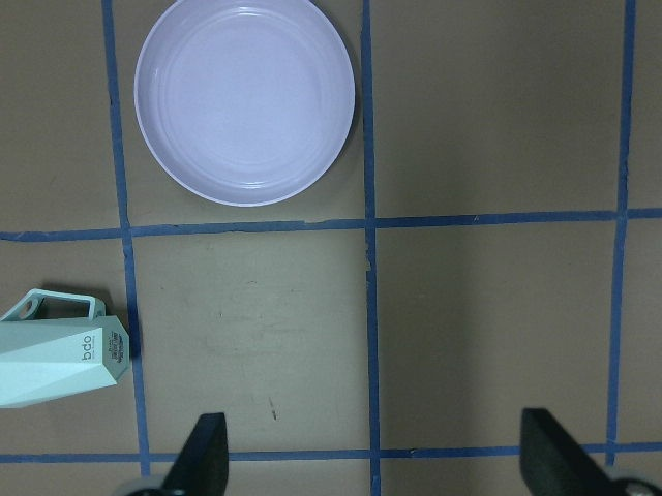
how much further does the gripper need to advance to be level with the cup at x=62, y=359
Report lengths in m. 0.253
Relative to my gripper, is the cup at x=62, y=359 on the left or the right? left
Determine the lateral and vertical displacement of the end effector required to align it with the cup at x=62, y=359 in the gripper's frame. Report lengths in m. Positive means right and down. -0.253, 0.068
